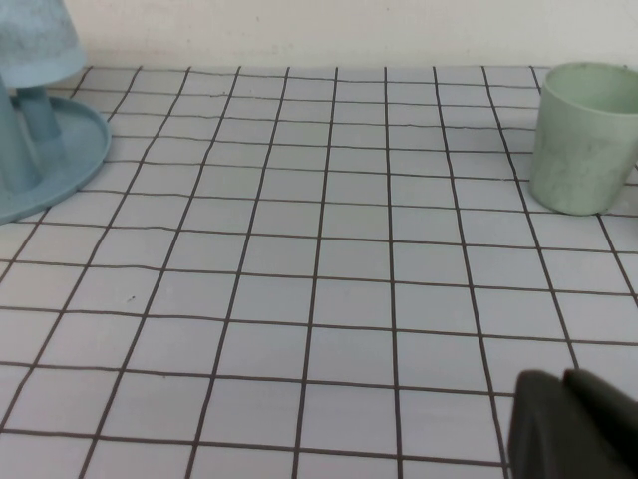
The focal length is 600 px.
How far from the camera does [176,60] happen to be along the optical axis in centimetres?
53.1

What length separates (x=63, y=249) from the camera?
13.96 inches

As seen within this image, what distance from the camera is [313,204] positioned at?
15.51 inches

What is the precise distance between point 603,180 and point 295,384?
0.23m

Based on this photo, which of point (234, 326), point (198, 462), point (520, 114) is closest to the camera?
point (198, 462)

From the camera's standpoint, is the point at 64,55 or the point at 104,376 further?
the point at 64,55

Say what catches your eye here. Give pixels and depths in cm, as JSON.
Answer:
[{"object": "stand", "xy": [72, 150], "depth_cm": 42.3}, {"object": "pale green cup", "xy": [583, 136], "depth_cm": 35.1}]

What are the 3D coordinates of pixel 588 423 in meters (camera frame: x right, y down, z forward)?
(0.042, 0.027, 0.092)

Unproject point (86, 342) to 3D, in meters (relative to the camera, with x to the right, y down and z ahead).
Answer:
(-0.113, 0.048, 0.305)

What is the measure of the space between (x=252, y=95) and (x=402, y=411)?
312 mm

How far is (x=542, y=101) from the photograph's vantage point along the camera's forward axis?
36.9cm

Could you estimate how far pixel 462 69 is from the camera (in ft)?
1.78

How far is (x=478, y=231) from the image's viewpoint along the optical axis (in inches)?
14.88

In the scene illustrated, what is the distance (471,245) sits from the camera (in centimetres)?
36.7

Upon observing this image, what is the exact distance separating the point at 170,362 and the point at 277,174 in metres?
0.17

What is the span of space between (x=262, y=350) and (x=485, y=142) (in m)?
0.25

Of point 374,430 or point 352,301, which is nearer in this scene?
point 374,430

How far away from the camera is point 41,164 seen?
40.9cm
